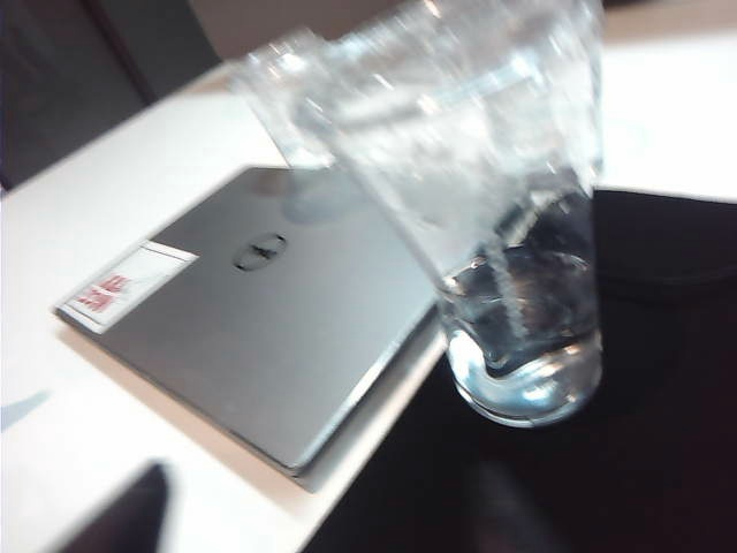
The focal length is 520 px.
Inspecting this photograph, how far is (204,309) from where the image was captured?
355 mm

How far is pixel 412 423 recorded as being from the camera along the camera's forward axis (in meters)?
0.241

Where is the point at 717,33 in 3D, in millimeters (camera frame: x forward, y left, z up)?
(452, -297, 209)

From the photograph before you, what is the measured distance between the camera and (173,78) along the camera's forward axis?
2364 mm

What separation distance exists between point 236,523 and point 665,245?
0.249m

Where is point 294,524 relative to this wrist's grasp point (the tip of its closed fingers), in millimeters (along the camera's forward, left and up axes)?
(130, 26, -70)

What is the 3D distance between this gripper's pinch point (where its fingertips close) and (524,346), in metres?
0.127

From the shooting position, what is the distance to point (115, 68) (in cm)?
220.1

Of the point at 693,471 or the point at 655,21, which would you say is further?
the point at 655,21

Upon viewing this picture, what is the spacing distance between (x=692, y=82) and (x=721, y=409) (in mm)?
307

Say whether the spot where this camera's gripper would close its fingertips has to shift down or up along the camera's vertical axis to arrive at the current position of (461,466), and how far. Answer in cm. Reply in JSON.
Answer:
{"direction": "down", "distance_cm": 4.2}

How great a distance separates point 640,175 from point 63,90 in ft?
7.697

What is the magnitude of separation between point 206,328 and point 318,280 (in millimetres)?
78

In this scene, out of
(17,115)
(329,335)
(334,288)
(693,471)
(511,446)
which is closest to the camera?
(693,471)

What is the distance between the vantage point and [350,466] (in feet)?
0.778

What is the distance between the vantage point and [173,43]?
7.633 ft

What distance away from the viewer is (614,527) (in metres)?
0.178

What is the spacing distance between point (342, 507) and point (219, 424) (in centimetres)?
8.2

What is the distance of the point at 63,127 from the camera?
2120mm

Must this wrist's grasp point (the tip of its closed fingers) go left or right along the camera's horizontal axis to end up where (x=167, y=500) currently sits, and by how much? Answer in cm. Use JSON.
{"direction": "left", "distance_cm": 9.4}

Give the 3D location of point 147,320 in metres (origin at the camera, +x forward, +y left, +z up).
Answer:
(0.369, 0.159, -0.032)

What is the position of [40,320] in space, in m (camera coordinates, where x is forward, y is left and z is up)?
(0.478, 0.303, -0.042)

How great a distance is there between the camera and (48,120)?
2.079 metres

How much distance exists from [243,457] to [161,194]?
46.5cm

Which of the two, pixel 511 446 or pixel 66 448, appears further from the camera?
pixel 66 448

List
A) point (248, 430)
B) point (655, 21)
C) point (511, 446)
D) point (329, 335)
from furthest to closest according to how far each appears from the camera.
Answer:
1. point (655, 21)
2. point (329, 335)
3. point (248, 430)
4. point (511, 446)

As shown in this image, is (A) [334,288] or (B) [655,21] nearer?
(A) [334,288]
